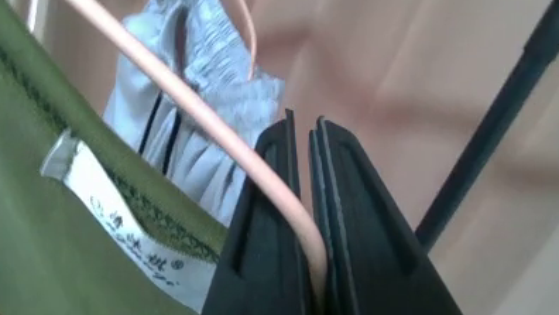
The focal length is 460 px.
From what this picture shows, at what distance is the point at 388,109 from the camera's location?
58.0 centimetres

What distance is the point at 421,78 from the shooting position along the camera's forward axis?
55.2 centimetres

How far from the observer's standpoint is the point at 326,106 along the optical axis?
1.967 feet

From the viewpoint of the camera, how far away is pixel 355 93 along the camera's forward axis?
582 millimetres

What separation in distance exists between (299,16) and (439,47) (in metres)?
0.169

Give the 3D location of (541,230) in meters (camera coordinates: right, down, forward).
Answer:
(0.351, 0.099, 0.620)

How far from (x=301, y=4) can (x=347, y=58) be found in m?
0.086

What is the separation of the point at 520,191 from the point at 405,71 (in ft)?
0.734

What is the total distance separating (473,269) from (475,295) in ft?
0.169

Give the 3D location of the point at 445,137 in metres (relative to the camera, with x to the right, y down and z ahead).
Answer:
(0.209, -0.025, 0.584)

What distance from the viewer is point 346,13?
54.7 centimetres

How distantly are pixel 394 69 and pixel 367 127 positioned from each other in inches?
3.27

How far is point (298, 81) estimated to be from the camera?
59.6 cm

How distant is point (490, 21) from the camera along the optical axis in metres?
0.512

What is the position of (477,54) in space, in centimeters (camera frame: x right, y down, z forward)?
(22.8, -11.9, 53.0)

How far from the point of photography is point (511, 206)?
61.3 centimetres

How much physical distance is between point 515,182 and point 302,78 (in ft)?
1.005

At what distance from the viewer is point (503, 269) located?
2.161 feet
